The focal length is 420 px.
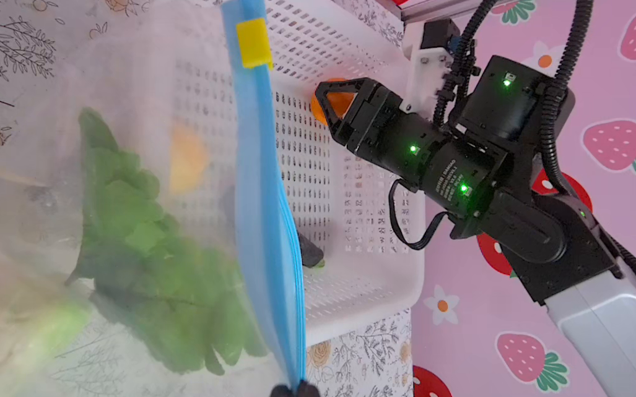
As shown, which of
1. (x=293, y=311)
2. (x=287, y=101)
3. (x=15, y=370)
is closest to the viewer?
(x=293, y=311)

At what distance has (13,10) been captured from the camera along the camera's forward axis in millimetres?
256

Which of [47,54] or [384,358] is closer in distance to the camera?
[47,54]

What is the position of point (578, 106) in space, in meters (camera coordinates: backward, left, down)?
(-0.623, -0.379, -0.128)

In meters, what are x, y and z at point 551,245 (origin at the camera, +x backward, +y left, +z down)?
(-0.300, -0.161, 0.029)

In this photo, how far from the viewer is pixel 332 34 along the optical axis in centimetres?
39.3

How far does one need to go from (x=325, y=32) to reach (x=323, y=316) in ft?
0.793

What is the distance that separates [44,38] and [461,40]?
330 mm

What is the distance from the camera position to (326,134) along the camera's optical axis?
0.522 metres

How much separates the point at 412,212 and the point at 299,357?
420 mm

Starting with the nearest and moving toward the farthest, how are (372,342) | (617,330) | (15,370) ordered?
(15,370) < (617,330) < (372,342)

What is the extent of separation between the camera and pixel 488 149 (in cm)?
34.1

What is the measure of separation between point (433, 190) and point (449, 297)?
42.2 centimetres

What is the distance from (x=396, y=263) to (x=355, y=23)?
0.260 meters

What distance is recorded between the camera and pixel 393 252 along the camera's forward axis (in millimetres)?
506

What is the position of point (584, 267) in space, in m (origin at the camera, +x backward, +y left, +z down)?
(-0.302, -0.184, 0.044)

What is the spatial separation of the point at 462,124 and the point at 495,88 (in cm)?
3.6

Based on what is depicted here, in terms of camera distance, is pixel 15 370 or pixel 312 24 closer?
pixel 15 370

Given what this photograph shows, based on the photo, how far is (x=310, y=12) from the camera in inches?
13.99

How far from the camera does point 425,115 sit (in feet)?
1.300

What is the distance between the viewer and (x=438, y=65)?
39.9 centimetres

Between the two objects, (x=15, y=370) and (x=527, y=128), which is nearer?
(x=15, y=370)

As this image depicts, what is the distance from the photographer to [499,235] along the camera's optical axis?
321mm
